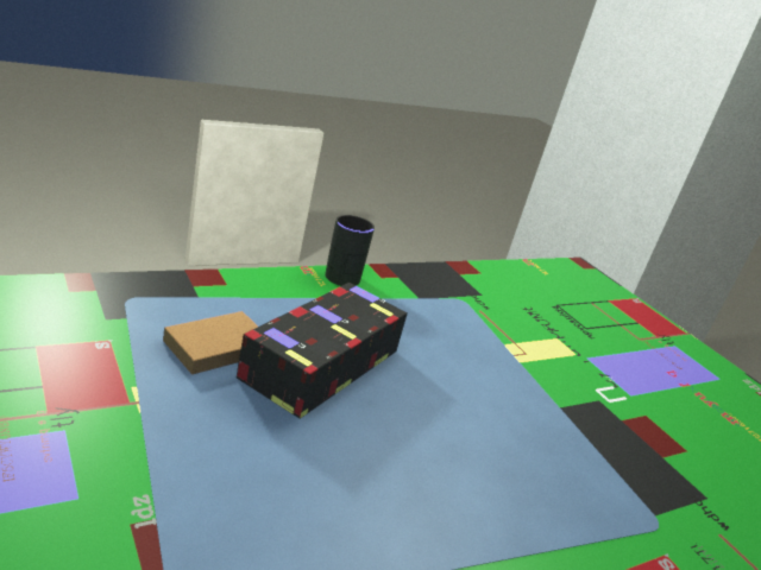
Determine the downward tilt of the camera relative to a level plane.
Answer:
about 27 deg
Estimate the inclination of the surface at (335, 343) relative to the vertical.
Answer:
about 90 deg
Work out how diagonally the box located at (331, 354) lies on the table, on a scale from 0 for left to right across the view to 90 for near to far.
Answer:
about 57 deg
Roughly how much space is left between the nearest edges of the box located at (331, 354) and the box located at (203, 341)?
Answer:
about 5 mm
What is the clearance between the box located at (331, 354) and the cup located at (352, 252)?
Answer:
about 89 mm
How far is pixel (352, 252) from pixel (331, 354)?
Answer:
about 246 mm
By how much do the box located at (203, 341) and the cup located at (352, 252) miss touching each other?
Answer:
about 171 mm
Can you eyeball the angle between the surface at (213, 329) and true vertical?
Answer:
about 90 deg
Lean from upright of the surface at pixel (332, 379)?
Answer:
about 0 deg
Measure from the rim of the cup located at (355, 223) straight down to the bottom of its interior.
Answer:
about 76 mm
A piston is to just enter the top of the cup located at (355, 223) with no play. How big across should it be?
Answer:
about 46 mm
